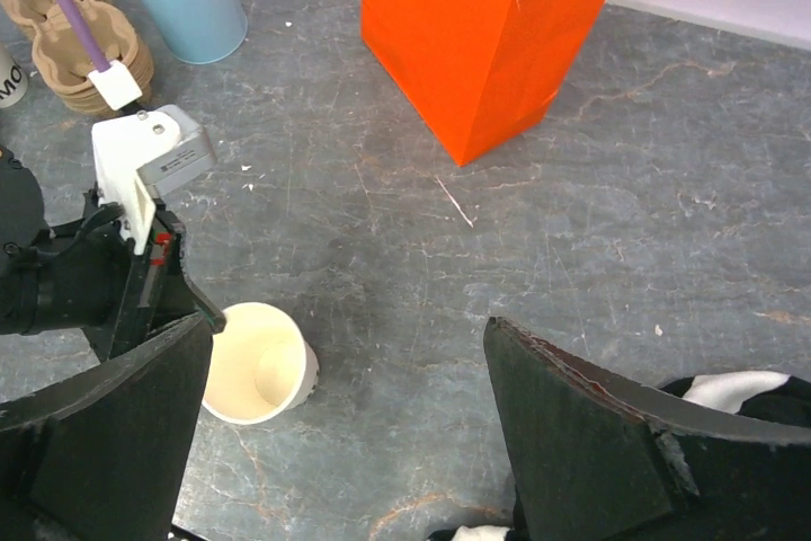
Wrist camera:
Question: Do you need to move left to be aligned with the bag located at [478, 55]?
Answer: no

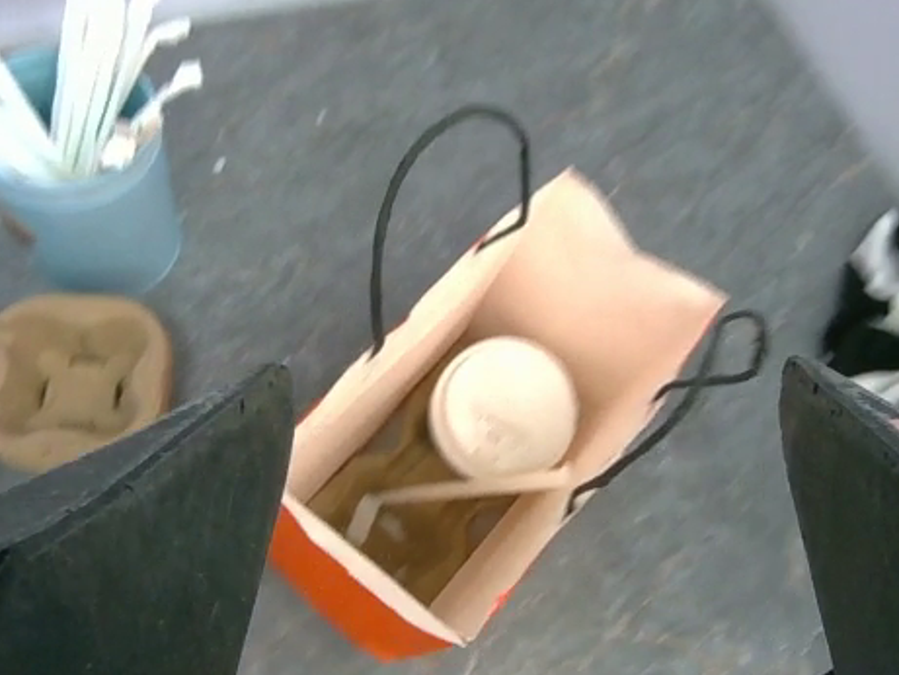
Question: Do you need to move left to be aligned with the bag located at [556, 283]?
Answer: no

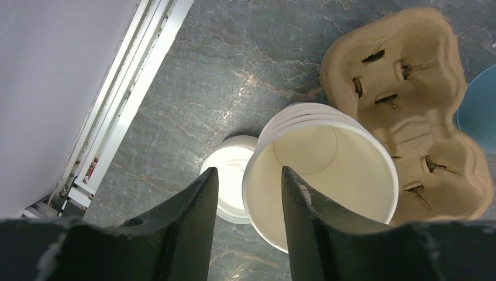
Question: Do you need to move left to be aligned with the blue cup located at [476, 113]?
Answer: no

